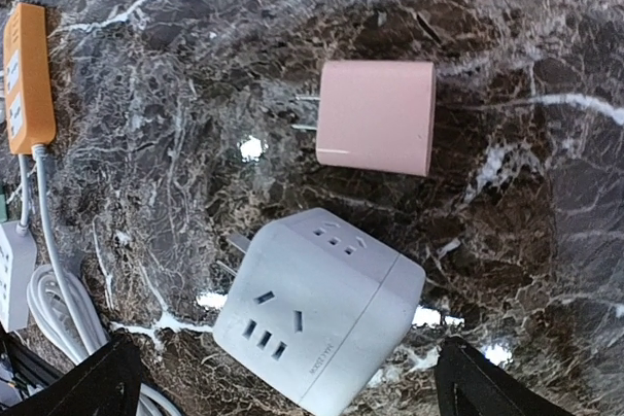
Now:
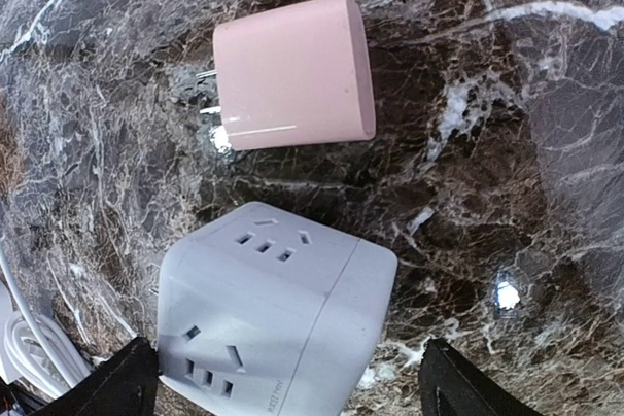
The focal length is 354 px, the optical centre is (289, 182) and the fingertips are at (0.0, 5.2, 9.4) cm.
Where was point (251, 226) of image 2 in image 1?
[322, 224]
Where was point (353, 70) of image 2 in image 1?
[427, 123]
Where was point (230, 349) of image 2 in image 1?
[296, 314]
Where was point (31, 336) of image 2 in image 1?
[55, 290]
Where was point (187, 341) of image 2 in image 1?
[257, 304]
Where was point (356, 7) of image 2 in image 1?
[434, 72]
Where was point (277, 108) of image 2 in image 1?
[362, 138]
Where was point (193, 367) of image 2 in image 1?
[254, 327]
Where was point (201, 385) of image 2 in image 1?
[254, 346]
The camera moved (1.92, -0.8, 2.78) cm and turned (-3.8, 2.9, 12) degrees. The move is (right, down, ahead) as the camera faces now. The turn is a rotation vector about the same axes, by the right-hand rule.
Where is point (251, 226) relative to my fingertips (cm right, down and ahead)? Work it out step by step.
Same point in image 1: (322, 224)
Lens distortion: small
Without the rotation = (322, 224) rotated by (3.8, -2.9, -12) degrees = (309, 195)
Parallax in x = 309 - 251 = 58 px
Pixels from centre = 309 - 289 = 20 px
Depth = (focal length · move right - pixels from centre · move ahead) / parallax = (354 · 1.92 - 20 · 2.78) / 58 = (679.68 - 55.6) / 58 = 624.08 / 58 = 10.8 cm
Right of the camera = (x - centre x) · depth / focal length = (251 - 289) · 10.8 / 354 = -1.2 cm
Down from the camera = (y - centre y) · depth / focal length = (226 - 182) · 10.8 / 354 = 1.3 cm
From the fingertips = (right, down, depth) - fingertips = (-1.2, 1.3, 10.8) - (0.0, 5.2, 9.4) = (-1.2, -3.9, 1.4) cm
If I closed now, would that point be between the fingertips? no
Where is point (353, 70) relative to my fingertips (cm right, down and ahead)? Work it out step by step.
Same point in image 1: (427, 123)
Lens distortion: too large to triangulate
Depth ≈ 8.6 cm
Right of the camera ≈ 1.7 cm
Down from the camera ≈ -2.8 cm
From the fingertips = (right, down, depth) - fingertips = (1.7, -2.8, 8.6) - (0.0, 5.2, 9.4) = (1.7, -8.0, -0.8) cm
If I closed now, would that point be between the fingertips? no
